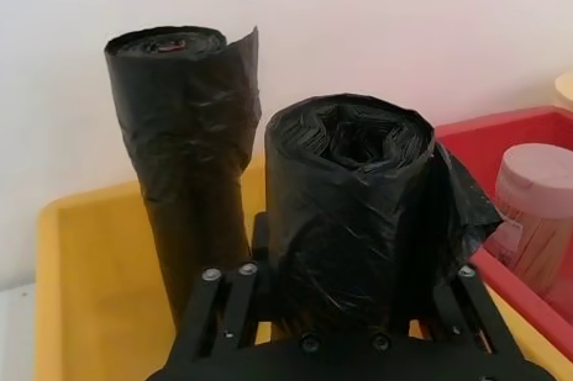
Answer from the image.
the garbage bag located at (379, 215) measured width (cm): 5.9
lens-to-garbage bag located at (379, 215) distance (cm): 11.7
